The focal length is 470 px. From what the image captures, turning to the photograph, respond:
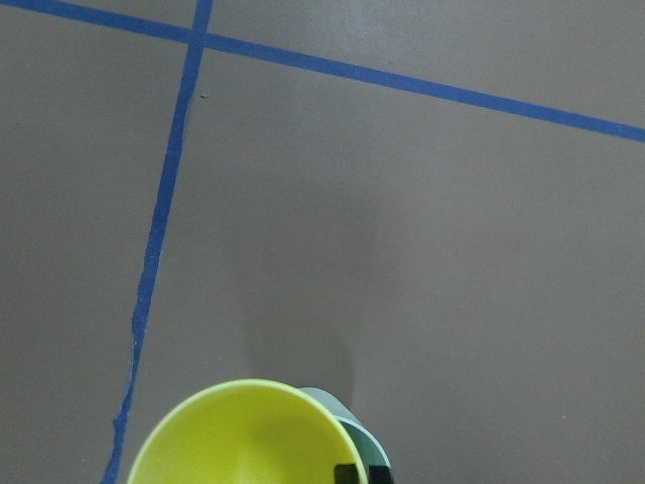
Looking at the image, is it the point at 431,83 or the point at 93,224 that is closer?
the point at 93,224

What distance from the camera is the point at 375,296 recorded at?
32.1 centimetres

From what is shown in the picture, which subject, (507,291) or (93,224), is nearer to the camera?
(93,224)

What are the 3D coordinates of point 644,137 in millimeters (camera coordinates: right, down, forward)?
(241, -77, 347)

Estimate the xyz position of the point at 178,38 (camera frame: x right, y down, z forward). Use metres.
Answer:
(-0.096, -0.135, 0.311)

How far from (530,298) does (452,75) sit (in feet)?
0.557

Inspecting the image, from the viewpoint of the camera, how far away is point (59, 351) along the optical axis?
297 millimetres

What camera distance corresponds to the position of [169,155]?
30.8 centimetres

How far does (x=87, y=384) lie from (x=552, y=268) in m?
0.328

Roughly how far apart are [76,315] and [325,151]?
195 millimetres

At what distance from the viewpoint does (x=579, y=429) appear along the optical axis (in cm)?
33.6

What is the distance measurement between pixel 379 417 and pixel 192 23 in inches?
11.65

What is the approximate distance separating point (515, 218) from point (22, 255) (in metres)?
0.333

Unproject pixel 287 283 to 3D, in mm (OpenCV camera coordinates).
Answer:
(-24, 29, 315)

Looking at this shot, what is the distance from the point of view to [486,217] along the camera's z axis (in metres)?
0.332

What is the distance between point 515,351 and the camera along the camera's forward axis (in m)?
0.331

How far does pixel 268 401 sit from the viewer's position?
0.628 feet

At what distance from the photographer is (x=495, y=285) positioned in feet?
1.086

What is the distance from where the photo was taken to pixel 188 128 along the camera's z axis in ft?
1.017

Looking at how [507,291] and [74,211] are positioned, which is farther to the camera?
[507,291]

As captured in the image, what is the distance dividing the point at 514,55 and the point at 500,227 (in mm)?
125
